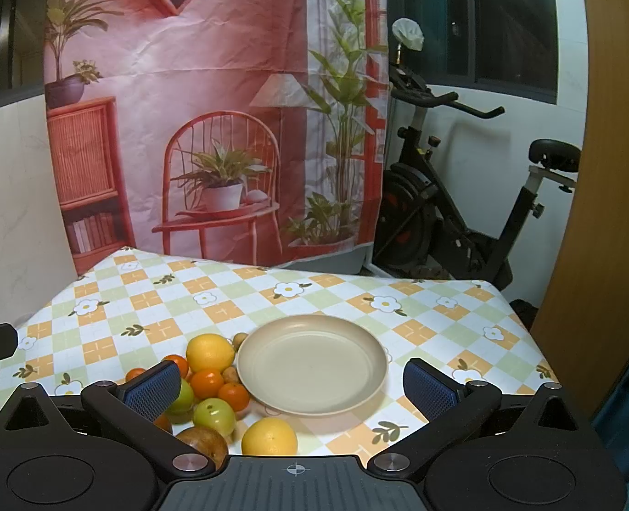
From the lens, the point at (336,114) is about 121.9 cm away.
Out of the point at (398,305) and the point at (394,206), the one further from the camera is the point at (394,206).
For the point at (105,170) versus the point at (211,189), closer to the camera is the point at (105,170).
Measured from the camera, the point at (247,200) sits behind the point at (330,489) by 110.4 cm.
